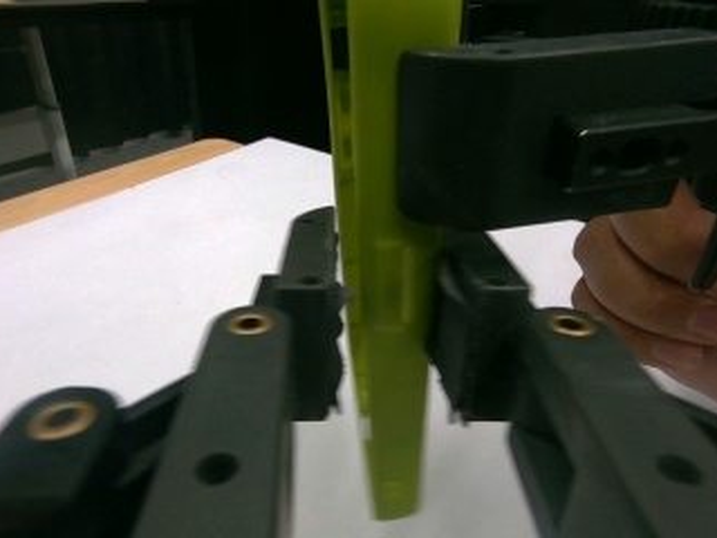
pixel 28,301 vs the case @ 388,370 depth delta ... 20cm
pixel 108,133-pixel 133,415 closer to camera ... pixel 133,415
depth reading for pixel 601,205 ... 7cm
